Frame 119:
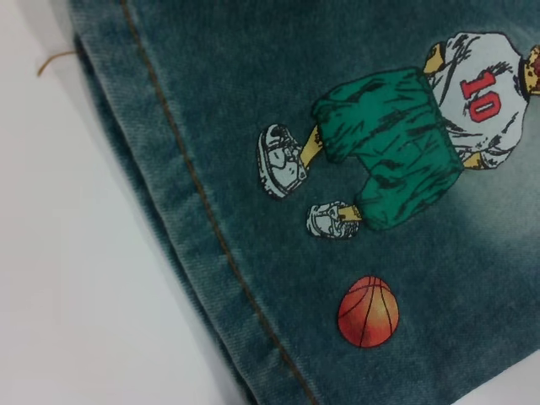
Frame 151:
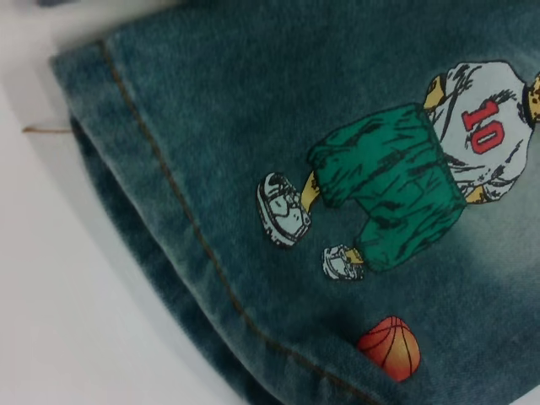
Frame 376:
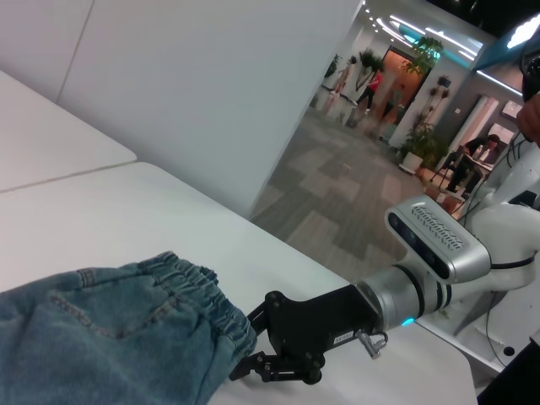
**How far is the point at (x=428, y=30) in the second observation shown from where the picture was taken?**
~20.8 centimeters

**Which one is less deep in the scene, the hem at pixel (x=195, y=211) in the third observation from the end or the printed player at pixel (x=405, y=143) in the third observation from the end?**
the hem

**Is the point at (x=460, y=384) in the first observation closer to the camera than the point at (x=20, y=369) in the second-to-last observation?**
no

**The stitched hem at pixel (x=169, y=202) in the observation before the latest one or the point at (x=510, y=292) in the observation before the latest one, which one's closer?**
the stitched hem at pixel (x=169, y=202) in the observation before the latest one

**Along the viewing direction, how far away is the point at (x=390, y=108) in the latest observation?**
~556.2 centimeters

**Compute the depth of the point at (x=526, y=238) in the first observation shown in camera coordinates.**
~23.9 centimeters

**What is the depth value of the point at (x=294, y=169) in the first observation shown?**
~18.5 centimeters

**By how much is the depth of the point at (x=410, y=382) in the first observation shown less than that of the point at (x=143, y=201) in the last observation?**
50.0 centimeters

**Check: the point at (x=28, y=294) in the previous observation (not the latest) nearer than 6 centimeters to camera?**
no

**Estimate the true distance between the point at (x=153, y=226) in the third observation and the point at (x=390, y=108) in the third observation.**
~524.7 centimeters

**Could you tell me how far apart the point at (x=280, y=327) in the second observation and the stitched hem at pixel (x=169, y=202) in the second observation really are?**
~6.0 centimeters

